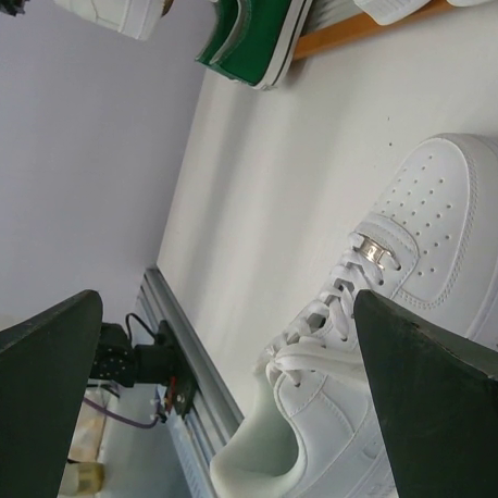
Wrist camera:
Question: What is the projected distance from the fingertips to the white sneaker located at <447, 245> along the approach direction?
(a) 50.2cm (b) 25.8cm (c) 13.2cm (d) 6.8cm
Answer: (d)

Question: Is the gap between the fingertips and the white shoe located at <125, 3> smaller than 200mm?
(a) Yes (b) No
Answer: (b)

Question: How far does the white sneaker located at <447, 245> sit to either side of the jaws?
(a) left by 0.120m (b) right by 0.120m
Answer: (b)

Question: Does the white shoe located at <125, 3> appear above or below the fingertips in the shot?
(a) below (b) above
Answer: (b)

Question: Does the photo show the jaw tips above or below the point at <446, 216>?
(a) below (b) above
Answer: (a)

